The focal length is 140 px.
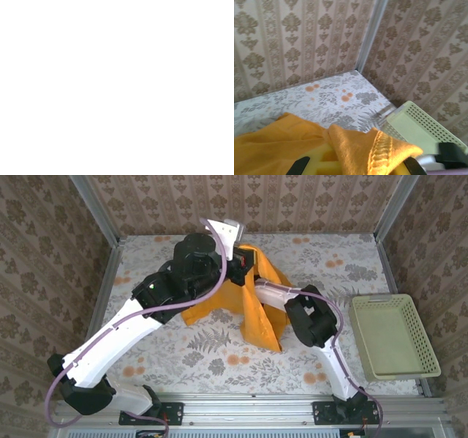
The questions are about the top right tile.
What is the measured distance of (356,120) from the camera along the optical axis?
63.1 centimetres

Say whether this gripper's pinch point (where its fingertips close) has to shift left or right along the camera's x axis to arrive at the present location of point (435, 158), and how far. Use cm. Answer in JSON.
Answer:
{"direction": "right", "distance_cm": 11.0}

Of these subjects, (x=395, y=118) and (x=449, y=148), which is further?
(x=395, y=118)

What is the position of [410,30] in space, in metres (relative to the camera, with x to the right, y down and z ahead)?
(0.262, -0.259, 0.634)

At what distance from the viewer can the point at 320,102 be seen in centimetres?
65.4

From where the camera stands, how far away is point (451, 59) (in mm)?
547

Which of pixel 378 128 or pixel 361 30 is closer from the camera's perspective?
pixel 378 128

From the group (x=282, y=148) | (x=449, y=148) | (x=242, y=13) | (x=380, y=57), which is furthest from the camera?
(x=380, y=57)

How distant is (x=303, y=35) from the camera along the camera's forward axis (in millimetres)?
568

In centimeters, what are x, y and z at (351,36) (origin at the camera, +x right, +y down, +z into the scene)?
(-0.6, -26.7, 74.1)

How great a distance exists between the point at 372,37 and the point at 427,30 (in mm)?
296

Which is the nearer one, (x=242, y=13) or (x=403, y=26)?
(x=242, y=13)

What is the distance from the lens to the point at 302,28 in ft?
1.803

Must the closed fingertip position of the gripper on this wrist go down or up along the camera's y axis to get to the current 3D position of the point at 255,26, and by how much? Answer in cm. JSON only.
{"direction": "up", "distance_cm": 22.9}

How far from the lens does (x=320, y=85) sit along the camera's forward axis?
0.731m

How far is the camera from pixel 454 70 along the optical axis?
0.550 meters

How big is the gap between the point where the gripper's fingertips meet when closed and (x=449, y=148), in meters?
0.171

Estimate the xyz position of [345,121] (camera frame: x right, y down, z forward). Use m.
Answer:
(-0.028, 0.146, 0.613)

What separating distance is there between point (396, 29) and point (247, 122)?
0.737 m

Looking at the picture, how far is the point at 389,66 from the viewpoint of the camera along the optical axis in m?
0.780

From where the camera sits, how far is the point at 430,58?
0.604 meters

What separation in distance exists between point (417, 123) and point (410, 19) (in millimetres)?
487

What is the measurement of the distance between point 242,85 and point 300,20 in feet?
1.098

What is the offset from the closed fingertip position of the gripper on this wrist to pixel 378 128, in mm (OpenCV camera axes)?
(111, 146, 535)

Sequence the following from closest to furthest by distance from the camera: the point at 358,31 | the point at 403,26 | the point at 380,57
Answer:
the point at 403,26, the point at 358,31, the point at 380,57

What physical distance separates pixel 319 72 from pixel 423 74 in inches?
20.37

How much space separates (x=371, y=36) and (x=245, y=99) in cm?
67.9
